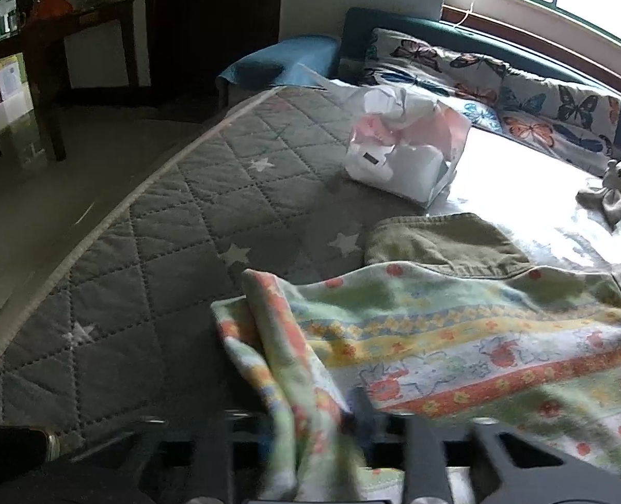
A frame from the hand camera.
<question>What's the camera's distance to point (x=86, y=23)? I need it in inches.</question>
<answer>62.1 in.</answer>
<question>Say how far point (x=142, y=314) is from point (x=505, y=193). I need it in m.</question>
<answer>0.347 m.</answer>
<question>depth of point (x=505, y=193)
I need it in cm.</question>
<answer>35.5 cm.</answer>
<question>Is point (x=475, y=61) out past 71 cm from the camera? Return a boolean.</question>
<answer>True</answer>
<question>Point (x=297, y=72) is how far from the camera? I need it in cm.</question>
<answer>115.2 cm.</answer>
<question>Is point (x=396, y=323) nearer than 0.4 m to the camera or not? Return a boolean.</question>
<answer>True</answer>
